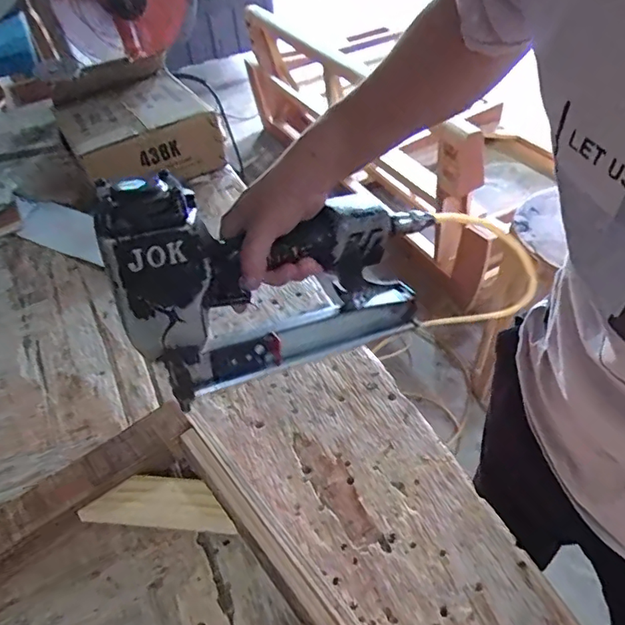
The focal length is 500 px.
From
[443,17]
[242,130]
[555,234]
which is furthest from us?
[242,130]

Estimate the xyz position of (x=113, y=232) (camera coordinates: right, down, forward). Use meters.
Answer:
(-0.138, -0.055, 0.345)

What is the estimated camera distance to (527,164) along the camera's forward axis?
7.213 feet

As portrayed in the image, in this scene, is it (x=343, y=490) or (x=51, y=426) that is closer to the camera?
(x=343, y=490)

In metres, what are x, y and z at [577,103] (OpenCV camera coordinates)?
(0.120, -0.095, 0.226)

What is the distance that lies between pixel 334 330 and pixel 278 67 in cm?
231.0

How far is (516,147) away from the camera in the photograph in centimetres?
218.9

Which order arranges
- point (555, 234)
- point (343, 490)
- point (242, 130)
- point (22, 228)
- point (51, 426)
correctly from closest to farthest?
point (343, 490)
point (51, 426)
point (22, 228)
point (555, 234)
point (242, 130)

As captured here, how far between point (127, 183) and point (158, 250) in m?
0.056

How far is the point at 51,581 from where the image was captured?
1.480 feet

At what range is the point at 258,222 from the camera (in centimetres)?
41.2

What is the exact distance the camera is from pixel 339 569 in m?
0.441

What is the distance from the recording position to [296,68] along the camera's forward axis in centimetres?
241.8

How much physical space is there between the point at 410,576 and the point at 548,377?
0.216 m

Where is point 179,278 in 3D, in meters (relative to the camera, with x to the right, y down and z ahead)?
(-0.102, -0.026, 0.381)

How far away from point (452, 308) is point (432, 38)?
4.269 feet

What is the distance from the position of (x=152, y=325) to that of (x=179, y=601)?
0.247m

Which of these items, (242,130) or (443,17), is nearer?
(443,17)

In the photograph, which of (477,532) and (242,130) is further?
(242,130)

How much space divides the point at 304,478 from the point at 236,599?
0.400 feet

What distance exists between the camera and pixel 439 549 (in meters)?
0.446

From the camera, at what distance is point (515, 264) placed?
1.131m

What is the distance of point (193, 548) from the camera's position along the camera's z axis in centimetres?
46.3
